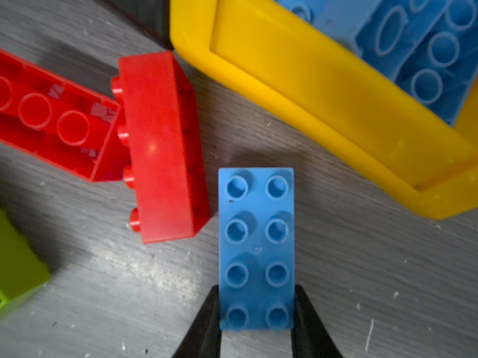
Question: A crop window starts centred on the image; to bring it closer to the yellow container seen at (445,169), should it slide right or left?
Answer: Right.

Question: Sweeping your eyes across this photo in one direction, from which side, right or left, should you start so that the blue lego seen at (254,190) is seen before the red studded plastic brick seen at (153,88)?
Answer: Right.

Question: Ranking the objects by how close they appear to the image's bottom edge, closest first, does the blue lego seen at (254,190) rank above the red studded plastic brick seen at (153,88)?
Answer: Yes.

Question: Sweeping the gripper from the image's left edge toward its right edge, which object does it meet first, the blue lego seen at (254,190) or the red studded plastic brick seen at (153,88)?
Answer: The red studded plastic brick.

